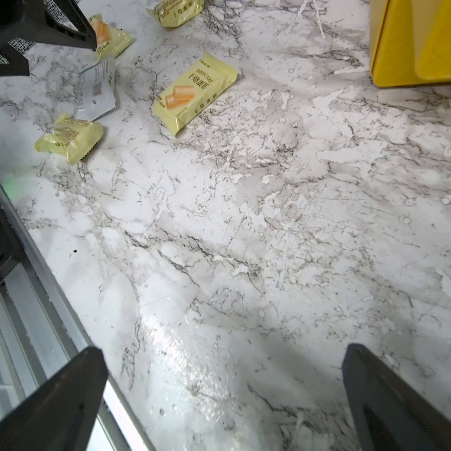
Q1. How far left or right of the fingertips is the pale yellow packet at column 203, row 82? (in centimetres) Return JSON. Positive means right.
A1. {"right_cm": -2.2}

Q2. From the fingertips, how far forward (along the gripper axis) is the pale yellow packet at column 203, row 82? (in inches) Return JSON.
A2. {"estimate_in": 8.9}

